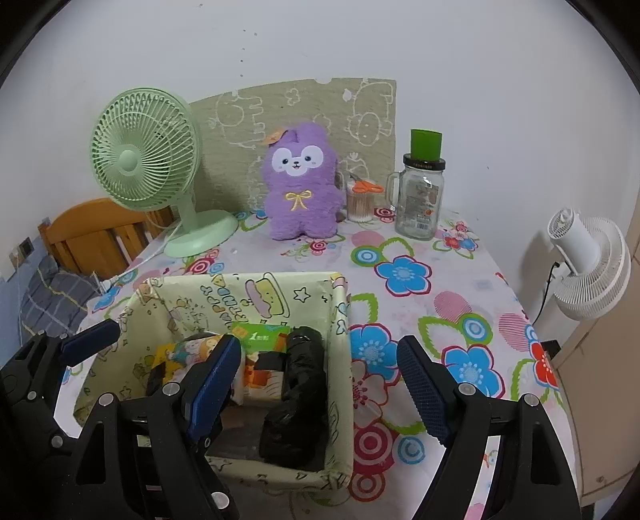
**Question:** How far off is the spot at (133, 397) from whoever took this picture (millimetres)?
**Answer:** 152 mm.

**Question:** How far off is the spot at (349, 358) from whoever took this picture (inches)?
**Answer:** 5.3 in.

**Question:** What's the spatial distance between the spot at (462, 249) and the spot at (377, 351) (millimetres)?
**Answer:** 261 mm.

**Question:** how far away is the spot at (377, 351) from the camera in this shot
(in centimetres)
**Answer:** 24.1 cm.

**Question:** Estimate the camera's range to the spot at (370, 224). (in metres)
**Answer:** 0.453 m.

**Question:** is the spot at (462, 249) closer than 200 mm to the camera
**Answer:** No.

